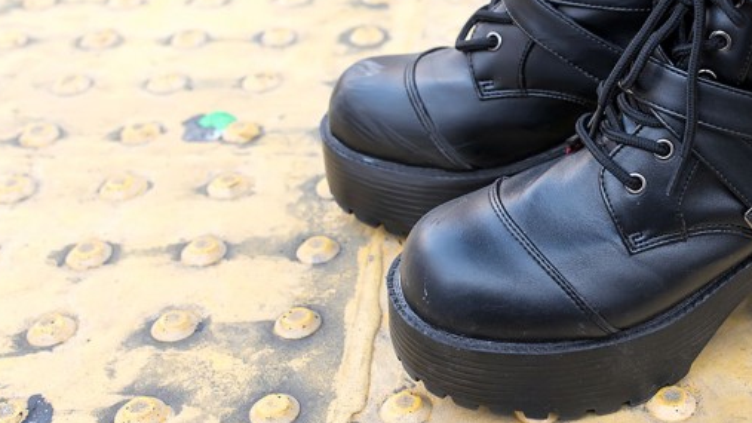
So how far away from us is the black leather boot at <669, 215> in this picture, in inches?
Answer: It's about 32.1 in away.
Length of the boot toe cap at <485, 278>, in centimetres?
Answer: Somewhere around 10.0 cm.
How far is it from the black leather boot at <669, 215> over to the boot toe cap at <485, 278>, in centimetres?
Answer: Best guess: 9.1 cm.
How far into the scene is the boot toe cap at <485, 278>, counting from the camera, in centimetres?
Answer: Roughly 81.2 cm.
